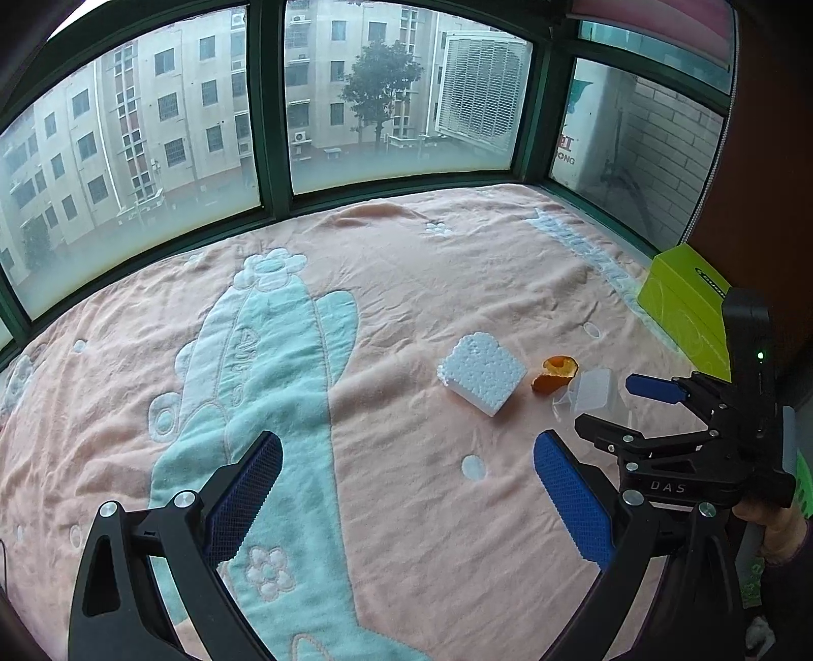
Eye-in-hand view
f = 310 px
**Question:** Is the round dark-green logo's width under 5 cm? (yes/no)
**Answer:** I'd need a view that shows the round dark-green logo, and this one doesn't.

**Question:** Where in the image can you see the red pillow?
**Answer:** This image doesn't seem to have a red pillow in it.

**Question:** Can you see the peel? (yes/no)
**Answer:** Yes

